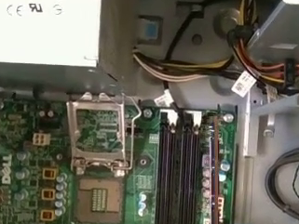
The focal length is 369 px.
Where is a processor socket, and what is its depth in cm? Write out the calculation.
Pixel: (98, 184)
Endpoints: (78, 199), (123, 201)
Size in pixels = √((123 − 78)² + (201 − 199)²) = 45 px
True size ≈ 4.0 cm
Depth = focal length × true size / size in pixels = 369 × 4.0 / 45 = 32.8 cm
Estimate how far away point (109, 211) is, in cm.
32.5
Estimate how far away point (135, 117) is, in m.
0.31
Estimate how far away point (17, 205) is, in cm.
32.6
